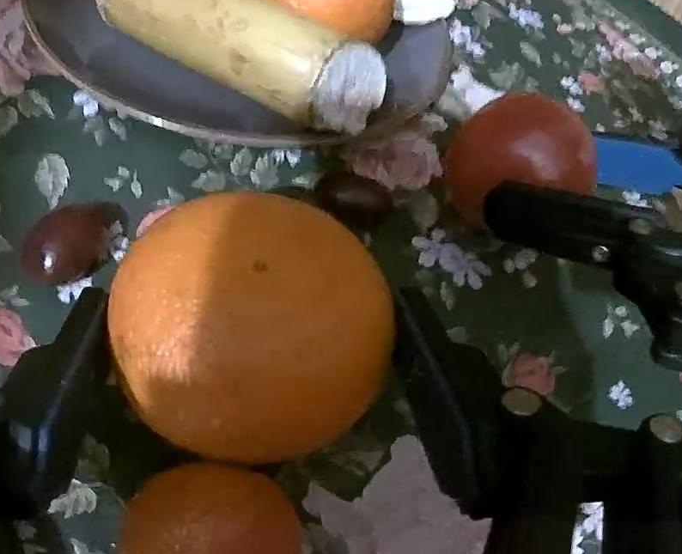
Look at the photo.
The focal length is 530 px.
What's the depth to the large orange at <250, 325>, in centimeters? Maybe 9.4 centimeters.
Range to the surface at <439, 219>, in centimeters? Around 18.5 centimeters.
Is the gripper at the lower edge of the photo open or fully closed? The gripper is open, with its two black jaws apart on either side of an orange.
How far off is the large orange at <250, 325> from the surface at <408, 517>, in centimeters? I'd say 7.3 centimeters.
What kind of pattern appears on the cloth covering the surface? The cloth bears a floral pattern of flowers and leaves on a dark green background.
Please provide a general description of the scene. Several round fruits and small dark reddish-brown oval items rest on a floral cloth, with a large orange positioned between two black gripper jaws. Behind them is a dark plate holding a pale yellow cylindrical item with a whitish end and part of an orange-coloured item. At the right, a round red item sits beside another black mechanical part and a blue object.
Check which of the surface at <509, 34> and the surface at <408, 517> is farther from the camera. The surface at <509, 34> is more distant.
